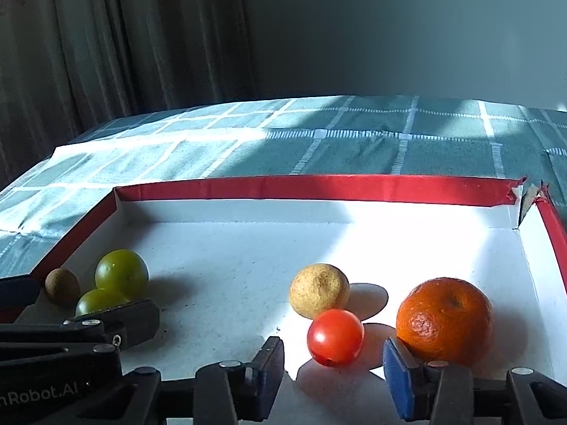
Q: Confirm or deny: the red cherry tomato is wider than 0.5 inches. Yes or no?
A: yes
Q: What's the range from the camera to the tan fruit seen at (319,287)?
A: 7.3 inches
